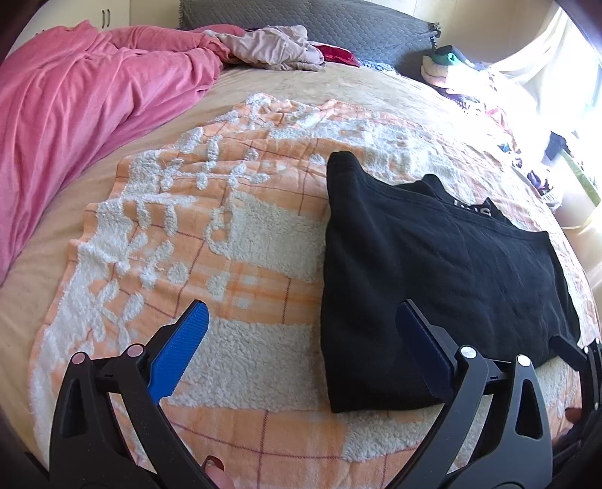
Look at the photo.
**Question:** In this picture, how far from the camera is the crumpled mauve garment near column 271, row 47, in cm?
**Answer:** 69.7cm

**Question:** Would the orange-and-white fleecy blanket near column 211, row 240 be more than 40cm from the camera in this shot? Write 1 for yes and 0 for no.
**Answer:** 0

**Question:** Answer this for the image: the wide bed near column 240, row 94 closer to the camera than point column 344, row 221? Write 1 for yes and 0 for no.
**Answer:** 0

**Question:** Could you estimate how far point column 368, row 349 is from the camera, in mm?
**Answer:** 122mm

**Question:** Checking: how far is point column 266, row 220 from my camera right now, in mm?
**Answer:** 209mm

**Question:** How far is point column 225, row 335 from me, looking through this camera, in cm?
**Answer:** 14.5cm

